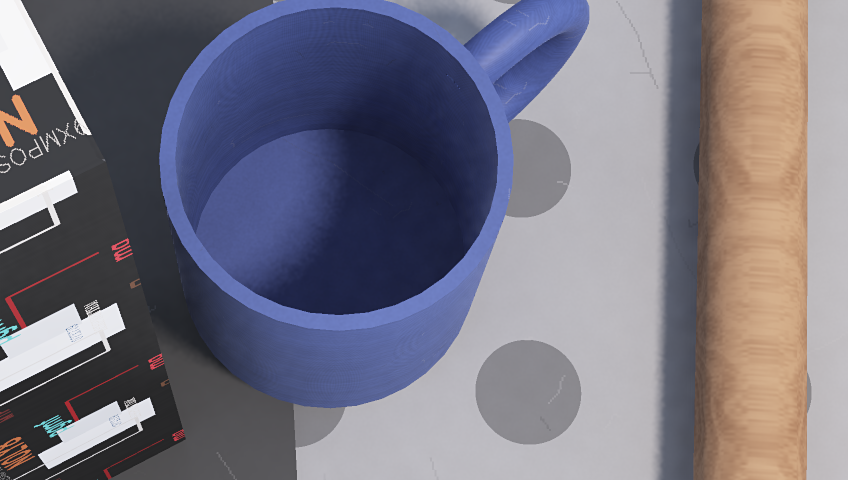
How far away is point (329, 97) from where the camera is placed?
438 mm

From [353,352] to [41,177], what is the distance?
15.3 centimetres

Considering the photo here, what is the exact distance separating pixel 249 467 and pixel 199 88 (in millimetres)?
97

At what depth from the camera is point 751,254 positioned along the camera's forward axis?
0.436 m

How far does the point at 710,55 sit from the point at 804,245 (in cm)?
4.9

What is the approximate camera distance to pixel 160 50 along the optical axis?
1.526 ft

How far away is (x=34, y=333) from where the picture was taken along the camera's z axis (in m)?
0.300

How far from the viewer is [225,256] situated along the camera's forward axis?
1.472 feet

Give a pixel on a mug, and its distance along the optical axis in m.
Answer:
[347,185], 0.455 m

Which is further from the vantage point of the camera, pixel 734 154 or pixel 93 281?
pixel 734 154

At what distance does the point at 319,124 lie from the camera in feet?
1.492

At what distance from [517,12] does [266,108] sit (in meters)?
0.065

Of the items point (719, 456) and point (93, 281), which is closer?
point (93, 281)

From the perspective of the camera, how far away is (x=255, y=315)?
14.72 inches

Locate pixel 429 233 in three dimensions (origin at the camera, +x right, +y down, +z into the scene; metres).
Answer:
(0.001, -0.001, 0.453)

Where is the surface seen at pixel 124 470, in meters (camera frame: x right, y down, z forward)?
(-0.066, 0.051, 0.437)

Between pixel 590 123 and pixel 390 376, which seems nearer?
pixel 390 376

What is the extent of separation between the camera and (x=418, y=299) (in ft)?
1.223
